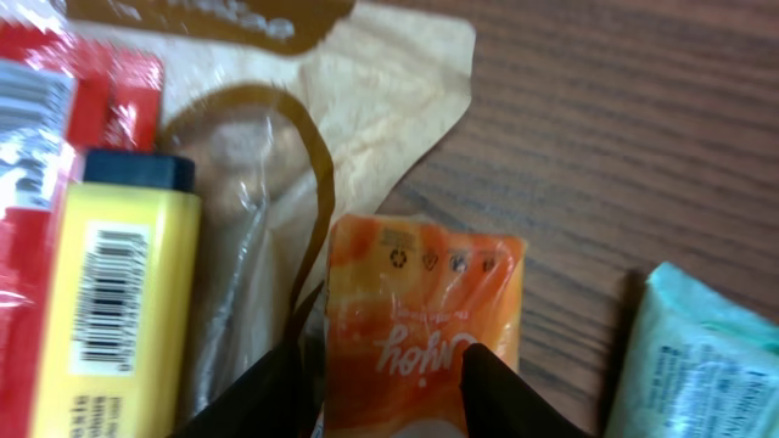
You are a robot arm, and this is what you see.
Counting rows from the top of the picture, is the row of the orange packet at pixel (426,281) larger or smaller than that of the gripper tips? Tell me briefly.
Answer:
The row number is smaller for the orange packet at pixel (426,281).
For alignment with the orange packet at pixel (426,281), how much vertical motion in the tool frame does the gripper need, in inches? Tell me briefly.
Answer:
About 0.8 inches up.
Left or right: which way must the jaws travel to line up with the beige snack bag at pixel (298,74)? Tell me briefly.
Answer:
That's left.
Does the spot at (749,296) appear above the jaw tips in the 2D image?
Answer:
Yes.
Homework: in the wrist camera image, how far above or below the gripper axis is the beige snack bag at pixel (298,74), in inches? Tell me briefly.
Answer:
Offset is 2.5 inches up.
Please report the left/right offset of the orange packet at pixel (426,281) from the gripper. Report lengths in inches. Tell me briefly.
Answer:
0.4 inches to the right or so.
